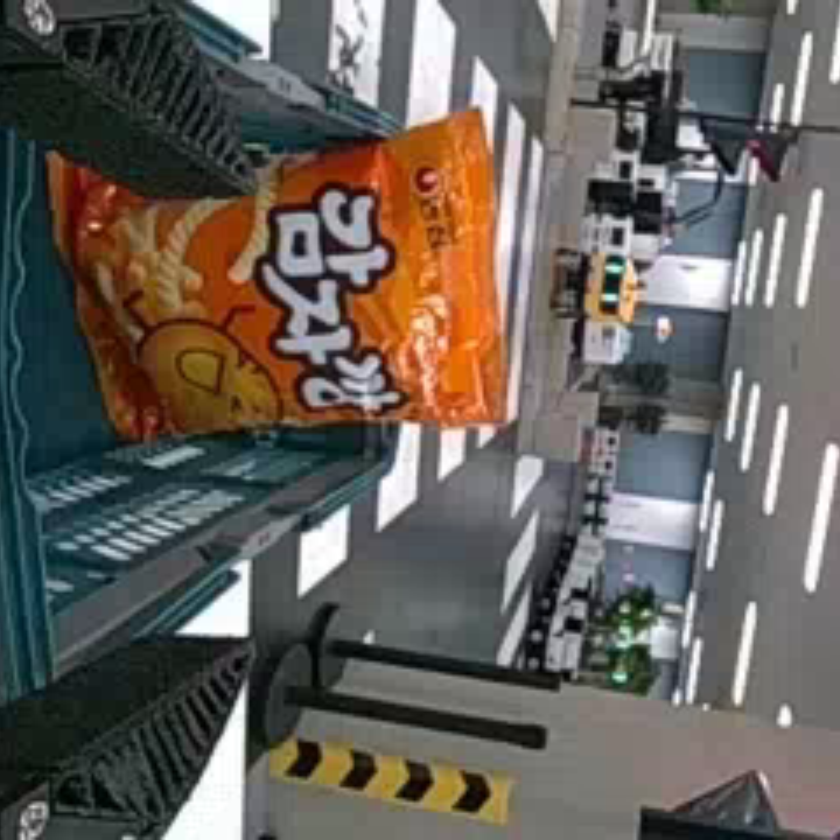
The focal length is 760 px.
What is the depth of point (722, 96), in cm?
1166.9
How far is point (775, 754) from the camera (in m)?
2.78
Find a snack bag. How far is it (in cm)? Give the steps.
Location: (292, 306)
Opposite edges: (80, 308), (491, 267)
Apparent span = sqrt((491 - 80)^2 + (308 - 267)^2) = 413 px
Real span: about 21.6 cm
Depth = focal length * real span / apparent span = 760 * 21.6 / 413 = 39.7 cm
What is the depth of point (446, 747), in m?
2.58
